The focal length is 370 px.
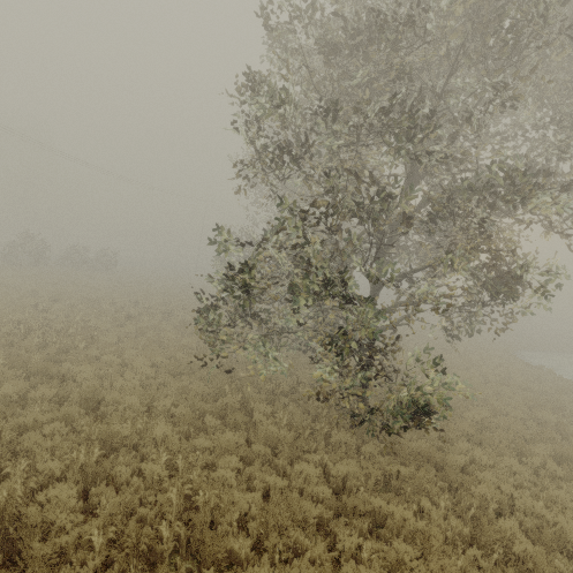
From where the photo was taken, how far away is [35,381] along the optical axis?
10685mm

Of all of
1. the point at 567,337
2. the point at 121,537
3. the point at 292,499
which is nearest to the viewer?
the point at 121,537

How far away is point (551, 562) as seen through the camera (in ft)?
21.4

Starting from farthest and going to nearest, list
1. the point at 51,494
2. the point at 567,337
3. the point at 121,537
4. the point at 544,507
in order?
1. the point at 567,337
2. the point at 544,507
3. the point at 51,494
4. the point at 121,537

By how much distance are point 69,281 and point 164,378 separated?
70.9 feet

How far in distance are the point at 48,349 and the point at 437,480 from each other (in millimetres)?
12355

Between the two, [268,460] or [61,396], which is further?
[61,396]

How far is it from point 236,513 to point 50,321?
1417 cm

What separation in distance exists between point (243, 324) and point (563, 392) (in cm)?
1830

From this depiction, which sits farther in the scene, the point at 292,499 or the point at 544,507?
the point at 544,507

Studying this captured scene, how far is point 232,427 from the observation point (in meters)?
9.74

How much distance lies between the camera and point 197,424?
9844 mm

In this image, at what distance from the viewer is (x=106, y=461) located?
7.15 metres

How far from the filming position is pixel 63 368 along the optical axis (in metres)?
11.3

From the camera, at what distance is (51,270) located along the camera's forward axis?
33.2 metres

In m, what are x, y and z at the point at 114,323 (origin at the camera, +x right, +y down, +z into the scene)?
(-8.17, 1.77, 17.79)

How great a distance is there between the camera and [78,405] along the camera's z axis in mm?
9668

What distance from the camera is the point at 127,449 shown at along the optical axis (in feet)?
27.1

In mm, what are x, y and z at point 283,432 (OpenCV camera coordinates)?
(-74, 3729, 9388)

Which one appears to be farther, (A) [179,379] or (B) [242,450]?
(A) [179,379]

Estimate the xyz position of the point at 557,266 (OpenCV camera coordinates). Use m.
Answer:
(7.19, -0.52, 9.62)
